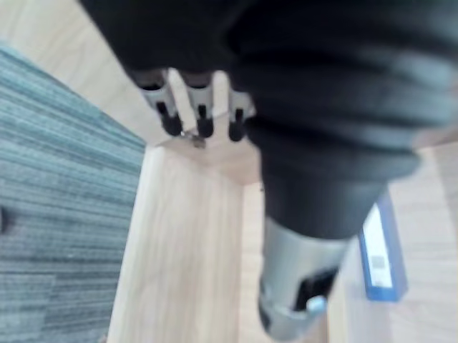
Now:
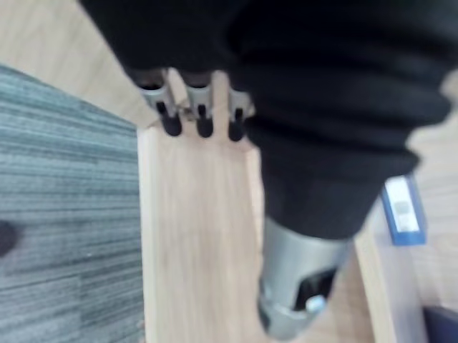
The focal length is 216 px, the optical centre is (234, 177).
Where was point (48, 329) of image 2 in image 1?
[11, 323]
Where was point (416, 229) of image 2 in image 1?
[390, 286]
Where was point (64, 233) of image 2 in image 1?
[52, 229]
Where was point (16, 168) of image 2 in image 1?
[27, 160]
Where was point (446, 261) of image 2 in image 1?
[424, 328]
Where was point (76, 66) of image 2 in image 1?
[105, 83]
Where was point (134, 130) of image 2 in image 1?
[143, 146]
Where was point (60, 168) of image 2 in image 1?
[66, 167]
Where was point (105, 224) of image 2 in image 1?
[93, 229]
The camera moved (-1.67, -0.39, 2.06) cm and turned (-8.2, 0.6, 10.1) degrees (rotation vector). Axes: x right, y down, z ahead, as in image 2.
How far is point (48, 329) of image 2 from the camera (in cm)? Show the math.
Same point in image 1: (11, 323)
Lens distortion: too large to triangulate
Depth: about 34.6 cm
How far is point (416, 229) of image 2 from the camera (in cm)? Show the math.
Same point in image 1: (390, 286)
Lens distortion: small
With the camera's turn undone = (390, 286) rotated by (8.2, -0.6, -10.1) degrees = (392, 223)
Shift in x = 392 - 416 = -24 px
Pixels from centre = 392 - 234 = 158 px
Depth = (focal length * move right - pixels from centre * move ahead) / shift = (216 * (-1.67) - 158 * 2.06) / (-24) = (-360.72 - 325.48) / (-24) = -686.2 / (-24) = 28.6 cm
